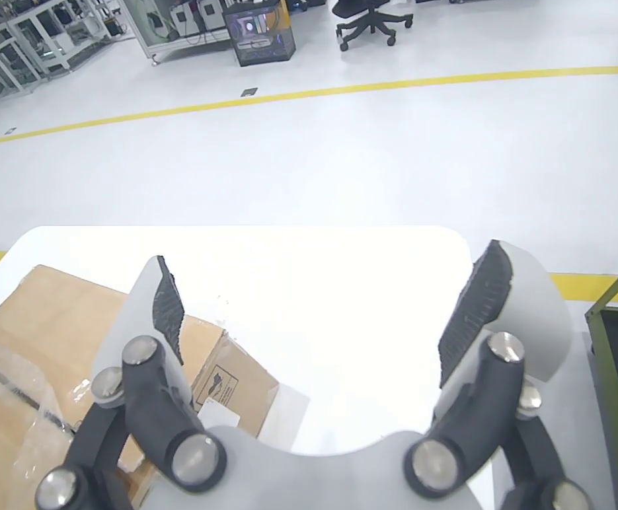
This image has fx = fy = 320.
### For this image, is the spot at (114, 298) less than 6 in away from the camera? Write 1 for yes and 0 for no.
0

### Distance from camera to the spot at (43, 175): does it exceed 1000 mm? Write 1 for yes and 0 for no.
1

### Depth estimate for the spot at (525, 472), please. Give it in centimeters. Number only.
7.2

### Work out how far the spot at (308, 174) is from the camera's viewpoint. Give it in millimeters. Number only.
1667

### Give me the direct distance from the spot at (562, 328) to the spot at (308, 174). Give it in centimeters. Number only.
165.1

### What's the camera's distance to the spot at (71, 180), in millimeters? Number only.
2244

